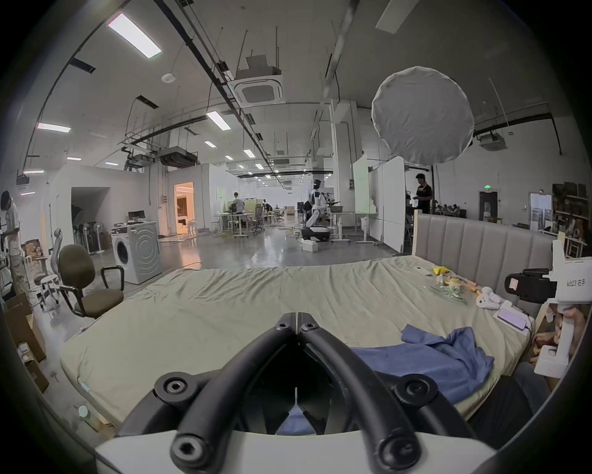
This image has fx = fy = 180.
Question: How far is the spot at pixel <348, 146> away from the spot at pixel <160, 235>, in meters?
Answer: 8.179m.

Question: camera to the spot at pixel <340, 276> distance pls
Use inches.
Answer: 39.6in.

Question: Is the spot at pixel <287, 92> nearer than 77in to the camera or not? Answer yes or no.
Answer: No.

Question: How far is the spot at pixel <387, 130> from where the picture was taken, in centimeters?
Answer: 112.1cm.

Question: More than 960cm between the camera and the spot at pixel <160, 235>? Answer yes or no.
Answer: No.

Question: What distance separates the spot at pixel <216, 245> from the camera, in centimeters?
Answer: 456.7cm.

